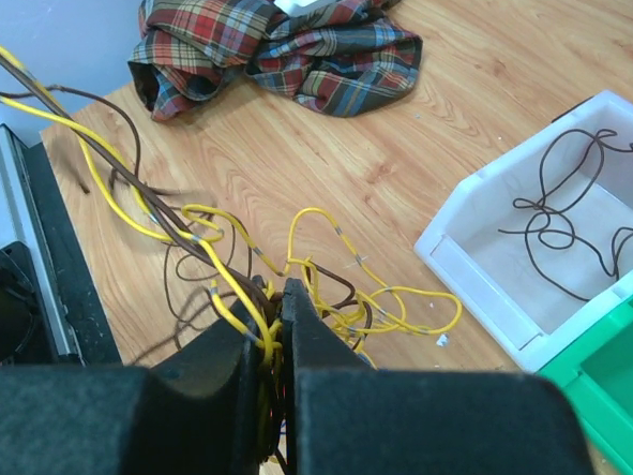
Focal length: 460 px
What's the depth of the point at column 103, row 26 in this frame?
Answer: 55.6 centimeters
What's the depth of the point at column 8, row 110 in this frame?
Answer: 56.7 centimeters
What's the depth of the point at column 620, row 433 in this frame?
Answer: 27.0 centimeters
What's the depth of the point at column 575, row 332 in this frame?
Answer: 28.1 centimeters
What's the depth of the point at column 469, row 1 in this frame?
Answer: 55.2 centimeters
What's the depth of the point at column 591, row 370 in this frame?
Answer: 32.4 centimeters
